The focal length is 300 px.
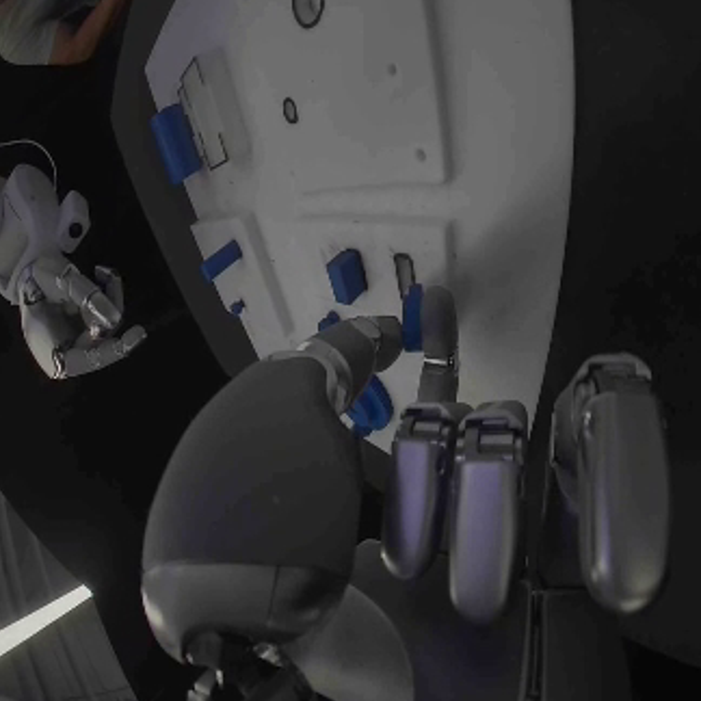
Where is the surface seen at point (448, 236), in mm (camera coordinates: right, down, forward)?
(45, -43, 127)

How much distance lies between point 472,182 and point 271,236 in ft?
0.582

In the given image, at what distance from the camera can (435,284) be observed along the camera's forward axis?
0.142 metres

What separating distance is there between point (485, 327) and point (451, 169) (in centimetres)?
6.8

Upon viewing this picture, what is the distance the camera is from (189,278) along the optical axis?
522 mm

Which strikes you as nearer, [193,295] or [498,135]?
[498,135]

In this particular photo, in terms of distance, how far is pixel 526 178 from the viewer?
9.4cm

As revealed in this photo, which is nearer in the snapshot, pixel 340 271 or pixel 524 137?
pixel 524 137

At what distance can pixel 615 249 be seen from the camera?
84 mm

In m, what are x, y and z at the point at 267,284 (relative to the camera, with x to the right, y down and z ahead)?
(-0.078, -0.050, 0.268)

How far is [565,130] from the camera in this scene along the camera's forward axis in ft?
0.244

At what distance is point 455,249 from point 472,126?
4.8cm

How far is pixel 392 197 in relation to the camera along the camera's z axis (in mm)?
142

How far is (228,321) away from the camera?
1.567 feet

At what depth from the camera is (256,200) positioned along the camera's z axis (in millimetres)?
227

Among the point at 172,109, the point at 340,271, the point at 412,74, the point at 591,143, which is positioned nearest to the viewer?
the point at 591,143

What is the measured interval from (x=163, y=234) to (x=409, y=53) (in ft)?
1.942

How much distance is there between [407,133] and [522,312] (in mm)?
84

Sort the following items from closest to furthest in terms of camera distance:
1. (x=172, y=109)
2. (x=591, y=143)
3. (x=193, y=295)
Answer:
(x=591, y=143) → (x=172, y=109) → (x=193, y=295)

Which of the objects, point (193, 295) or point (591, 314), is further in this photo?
point (193, 295)

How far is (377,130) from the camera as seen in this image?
0.119m

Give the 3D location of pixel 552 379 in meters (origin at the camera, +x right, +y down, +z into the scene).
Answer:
(0.109, 0.011, 0.133)

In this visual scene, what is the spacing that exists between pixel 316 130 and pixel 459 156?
3.02 inches
